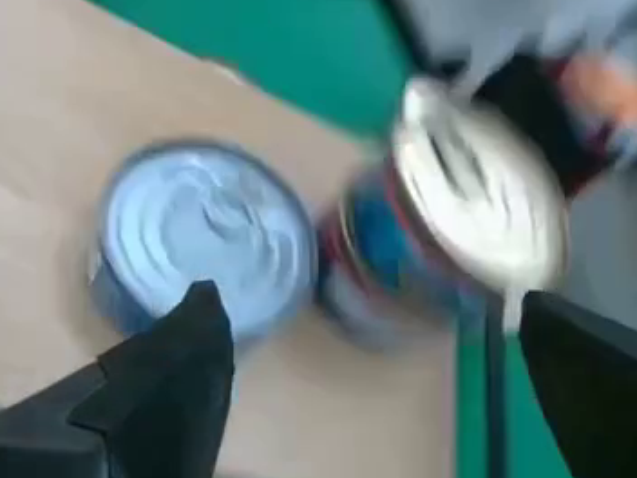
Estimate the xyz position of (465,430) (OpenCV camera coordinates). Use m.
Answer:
(0.068, 0.088, 0.275)

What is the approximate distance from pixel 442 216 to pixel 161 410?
0.155 meters

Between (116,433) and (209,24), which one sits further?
(209,24)

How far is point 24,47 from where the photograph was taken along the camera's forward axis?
0.258 metres

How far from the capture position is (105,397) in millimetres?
68

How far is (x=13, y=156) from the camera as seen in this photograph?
232mm

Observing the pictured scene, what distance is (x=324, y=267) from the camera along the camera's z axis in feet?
0.819

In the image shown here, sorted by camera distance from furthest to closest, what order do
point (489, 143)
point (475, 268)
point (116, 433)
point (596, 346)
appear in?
1. point (489, 143)
2. point (475, 268)
3. point (596, 346)
4. point (116, 433)

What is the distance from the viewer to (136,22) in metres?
0.500

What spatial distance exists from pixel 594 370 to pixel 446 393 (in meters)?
0.206

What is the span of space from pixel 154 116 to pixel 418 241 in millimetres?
144

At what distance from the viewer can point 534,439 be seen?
1.647 ft

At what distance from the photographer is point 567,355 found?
0.301 ft

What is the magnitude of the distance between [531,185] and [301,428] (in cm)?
13.8

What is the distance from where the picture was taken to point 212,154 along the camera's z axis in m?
0.240

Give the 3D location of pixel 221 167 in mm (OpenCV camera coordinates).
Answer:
(-39, -29, 240)

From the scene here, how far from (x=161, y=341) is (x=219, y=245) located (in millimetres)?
142

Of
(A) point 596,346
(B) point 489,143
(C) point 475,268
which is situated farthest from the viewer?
(B) point 489,143

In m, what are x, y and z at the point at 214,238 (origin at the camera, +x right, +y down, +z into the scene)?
(-0.039, -0.001, 0.225)

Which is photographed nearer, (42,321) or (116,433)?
(116,433)

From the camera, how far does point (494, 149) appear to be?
0.250 meters

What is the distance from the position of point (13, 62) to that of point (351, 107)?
387mm
